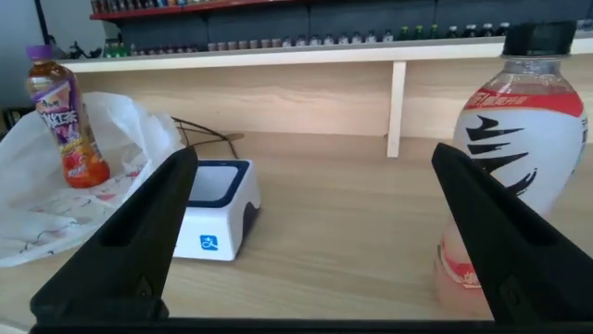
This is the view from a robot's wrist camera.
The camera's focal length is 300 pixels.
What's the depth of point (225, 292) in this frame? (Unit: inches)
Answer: Close to 11.2 inches.
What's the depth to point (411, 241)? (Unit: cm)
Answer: The depth is 32.6 centimetres.
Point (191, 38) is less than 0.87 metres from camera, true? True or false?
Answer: false
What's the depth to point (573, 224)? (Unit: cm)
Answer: Looks like 33.3 centimetres.
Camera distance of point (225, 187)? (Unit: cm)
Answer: The depth is 33.4 centimetres.
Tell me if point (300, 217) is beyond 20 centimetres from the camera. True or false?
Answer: true
